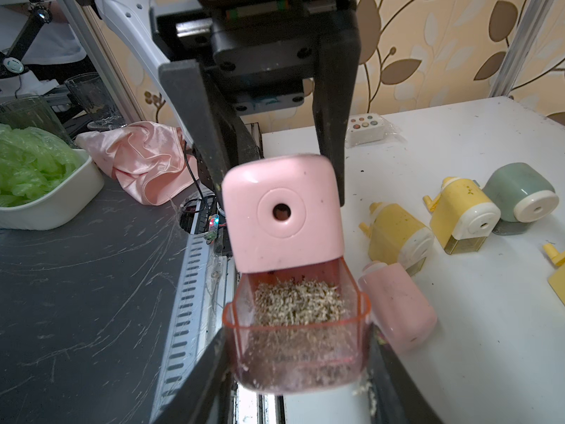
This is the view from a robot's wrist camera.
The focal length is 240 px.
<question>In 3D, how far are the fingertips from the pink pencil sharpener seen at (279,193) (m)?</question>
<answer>0.057 m</answer>
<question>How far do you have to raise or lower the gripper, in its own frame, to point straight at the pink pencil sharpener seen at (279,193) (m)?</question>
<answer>0.050 m up</answer>
